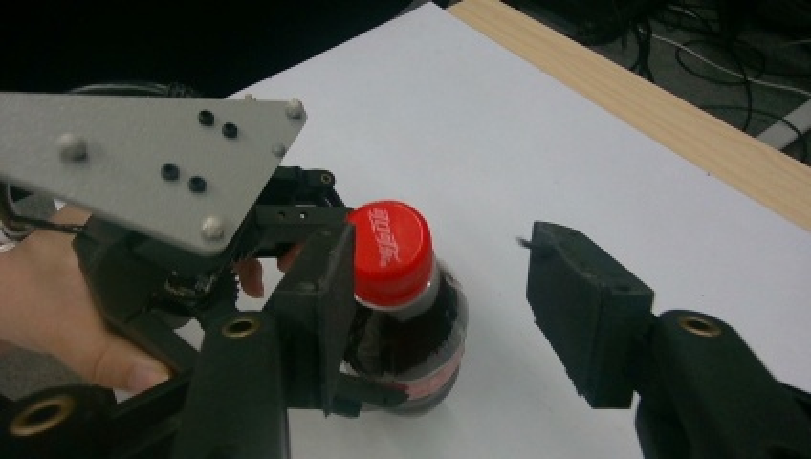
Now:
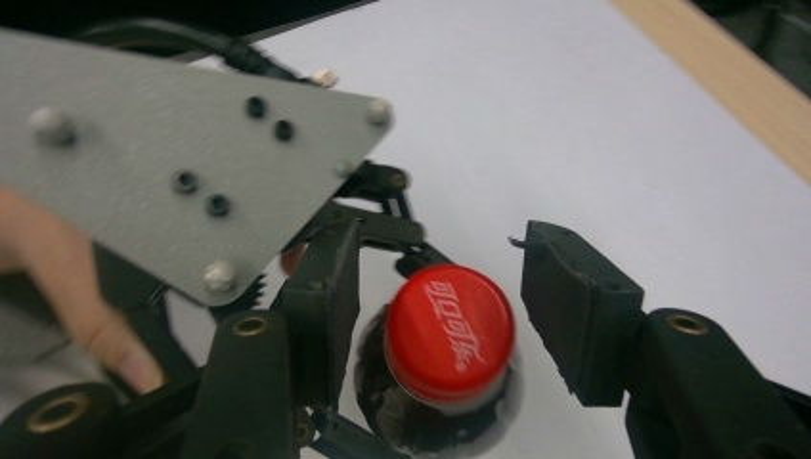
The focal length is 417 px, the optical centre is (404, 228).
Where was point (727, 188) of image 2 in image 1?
[619, 172]
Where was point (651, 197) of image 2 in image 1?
[557, 192]
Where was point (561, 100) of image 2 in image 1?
[464, 125]
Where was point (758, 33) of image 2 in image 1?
[635, 52]
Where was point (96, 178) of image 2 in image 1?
moved
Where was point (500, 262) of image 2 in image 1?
hidden
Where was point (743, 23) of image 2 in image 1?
[621, 46]
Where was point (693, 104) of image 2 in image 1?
[576, 108]
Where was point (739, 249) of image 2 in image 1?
[640, 221]
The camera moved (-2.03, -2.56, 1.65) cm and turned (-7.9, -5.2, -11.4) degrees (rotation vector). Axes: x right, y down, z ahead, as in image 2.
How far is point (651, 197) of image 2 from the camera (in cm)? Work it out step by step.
In image 1: (557, 192)
Lens distortion: small
Corrected for the turn = (557, 192) rotated by (7.9, 5.2, 11.4) degrees = (615, 168)
Shift in x = 615 - 651 = -36 px
Pixels from centre = 615 - 404 = 211 px
Depth = (focal length * move right - pixels from centre * move ahead) / shift = (417 * (-2.03) - 211 * 1.65) / (-36) = (-846.51 - 348.15) / (-36) = -1194.66 / (-36) = 33.2 cm
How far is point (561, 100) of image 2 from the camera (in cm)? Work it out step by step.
In image 1: (464, 125)
Lens distortion: small
Corrected for the turn = (464, 125) rotated by (7.9, 5.2, 11.4) degrees = (533, 78)
Shift in x = 533 - 561 = -28 px
Pixels from centre = 533 - 404 = 129 px
Depth = (focal length * move right - pixels from centre * move ahead) / shift = (417 * (-2.03) - 129 * 1.65) / (-28) = (-846.51 - 212.85) / (-28) = -1059.36 / (-28) = 37.8 cm
